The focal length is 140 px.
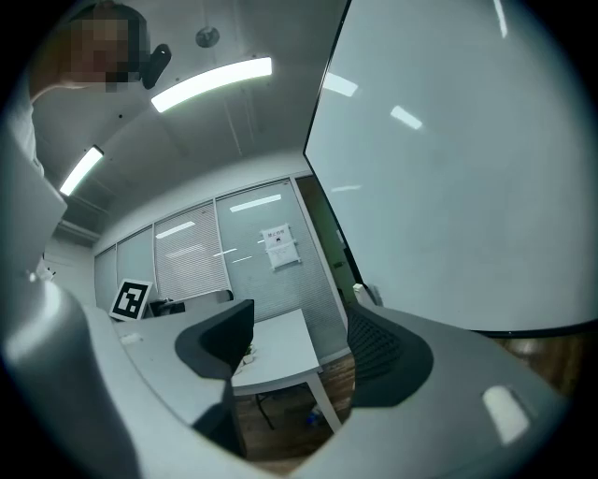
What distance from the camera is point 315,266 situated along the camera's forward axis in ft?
5.089

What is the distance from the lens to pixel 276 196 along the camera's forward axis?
5.732 ft

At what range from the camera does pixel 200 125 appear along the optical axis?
160.1 centimetres

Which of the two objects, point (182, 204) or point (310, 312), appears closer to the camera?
point (310, 312)

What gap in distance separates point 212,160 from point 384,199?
2448 millimetres

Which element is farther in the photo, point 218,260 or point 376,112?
point 218,260

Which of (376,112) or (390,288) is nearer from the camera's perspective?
(376,112)

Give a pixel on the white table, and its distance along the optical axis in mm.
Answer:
(276,352), 618 mm

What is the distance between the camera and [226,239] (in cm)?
155.3

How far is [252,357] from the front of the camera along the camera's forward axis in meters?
0.612

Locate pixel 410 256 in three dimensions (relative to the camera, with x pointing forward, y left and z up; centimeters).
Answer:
(31.0, -28.9, -5.4)

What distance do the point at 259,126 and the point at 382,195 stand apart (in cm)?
256.2

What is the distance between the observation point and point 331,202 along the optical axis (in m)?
0.614

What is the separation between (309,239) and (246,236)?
2.427ft

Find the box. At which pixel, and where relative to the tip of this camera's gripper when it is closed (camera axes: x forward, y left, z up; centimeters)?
(360, 290), offset (35.8, -22.4, -14.1)

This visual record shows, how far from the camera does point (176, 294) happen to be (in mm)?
1329

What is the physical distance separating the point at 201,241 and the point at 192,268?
1.106 ft

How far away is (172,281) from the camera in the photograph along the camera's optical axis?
53.70 inches

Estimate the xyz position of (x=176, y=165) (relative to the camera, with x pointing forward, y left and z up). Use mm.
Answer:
(1805, 2109, 1216)
